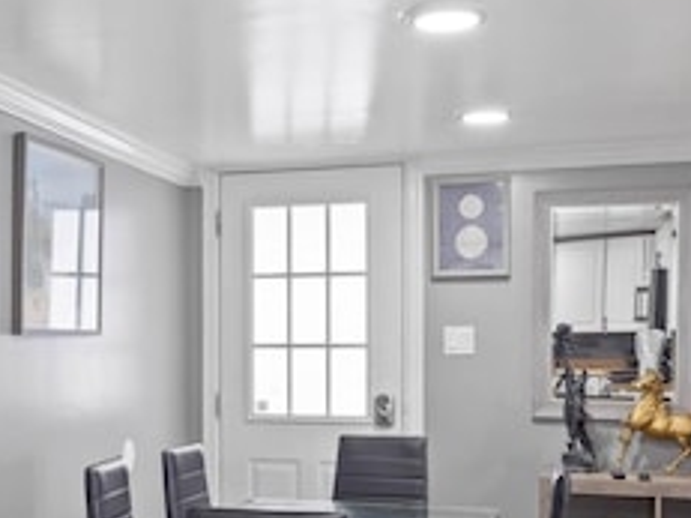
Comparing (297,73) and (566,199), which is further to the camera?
(566,199)

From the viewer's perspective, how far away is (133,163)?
4.71 meters

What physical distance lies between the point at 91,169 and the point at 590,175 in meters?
2.12

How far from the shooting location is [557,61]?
142 inches

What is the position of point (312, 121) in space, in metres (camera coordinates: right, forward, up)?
(-0.13, 4.35, 0.49)

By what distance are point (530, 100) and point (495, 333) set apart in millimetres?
1352

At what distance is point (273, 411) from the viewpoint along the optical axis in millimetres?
5318

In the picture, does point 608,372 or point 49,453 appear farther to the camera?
point 608,372

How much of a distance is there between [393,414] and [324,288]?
63 cm

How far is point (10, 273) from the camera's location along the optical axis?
11.8 feet

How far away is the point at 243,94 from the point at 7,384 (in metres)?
1.19

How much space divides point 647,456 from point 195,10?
3007mm

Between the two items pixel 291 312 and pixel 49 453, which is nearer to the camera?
pixel 49 453

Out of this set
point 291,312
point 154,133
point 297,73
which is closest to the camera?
point 297,73

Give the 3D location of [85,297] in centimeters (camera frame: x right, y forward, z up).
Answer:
(-93, 416, -13)

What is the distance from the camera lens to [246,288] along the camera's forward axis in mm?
5370

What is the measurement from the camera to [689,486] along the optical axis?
466cm

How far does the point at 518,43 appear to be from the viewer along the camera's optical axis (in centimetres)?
337

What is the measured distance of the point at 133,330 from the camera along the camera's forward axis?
471 centimetres

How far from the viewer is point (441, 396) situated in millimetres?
5217

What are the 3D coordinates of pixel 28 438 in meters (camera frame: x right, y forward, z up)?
(-1.03, 3.71, -0.58)

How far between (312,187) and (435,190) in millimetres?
527

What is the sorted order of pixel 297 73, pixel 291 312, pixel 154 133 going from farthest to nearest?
1. pixel 291 312
2. pixel 154 133
3. pixel 297 73
